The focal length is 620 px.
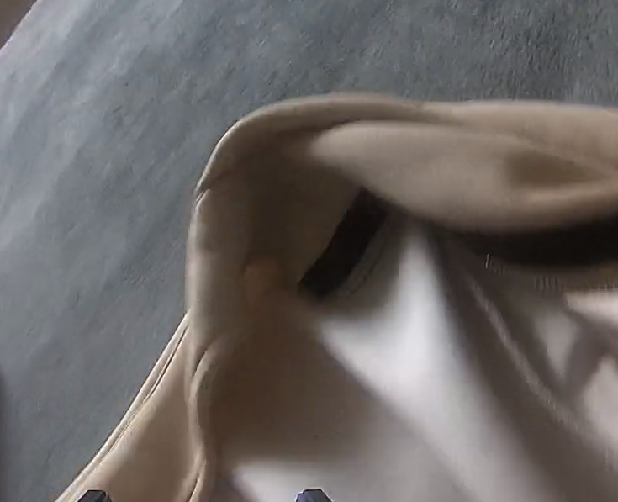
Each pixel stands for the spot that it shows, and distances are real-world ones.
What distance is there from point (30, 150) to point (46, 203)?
8.4 cm

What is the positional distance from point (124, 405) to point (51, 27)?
1.439 ft

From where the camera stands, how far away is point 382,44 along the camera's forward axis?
279 mm

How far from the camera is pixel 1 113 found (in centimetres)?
55.9

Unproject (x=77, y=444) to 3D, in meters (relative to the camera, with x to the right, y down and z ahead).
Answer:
(-0.122, 0.102, 0.303)

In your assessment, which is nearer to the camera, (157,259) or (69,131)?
(157,259)

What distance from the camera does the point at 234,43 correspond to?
350 millimetres

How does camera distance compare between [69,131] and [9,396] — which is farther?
[69,131]

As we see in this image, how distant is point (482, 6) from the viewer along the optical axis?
250 mm

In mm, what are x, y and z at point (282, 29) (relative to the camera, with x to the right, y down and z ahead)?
(-11, -122, 327)

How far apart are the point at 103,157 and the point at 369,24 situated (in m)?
0.200

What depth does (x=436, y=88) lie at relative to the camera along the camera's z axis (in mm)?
250

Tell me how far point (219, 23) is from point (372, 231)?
23.7cm

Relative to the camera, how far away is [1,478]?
337mm

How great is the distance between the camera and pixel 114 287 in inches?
13.04

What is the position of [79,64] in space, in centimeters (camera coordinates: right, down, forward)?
(-18.3, -16.1, 47.8)

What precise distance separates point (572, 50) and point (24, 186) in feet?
1.321

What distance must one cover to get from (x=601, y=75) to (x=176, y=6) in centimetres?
30.3

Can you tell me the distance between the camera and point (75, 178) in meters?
0.407

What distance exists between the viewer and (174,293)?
299mm
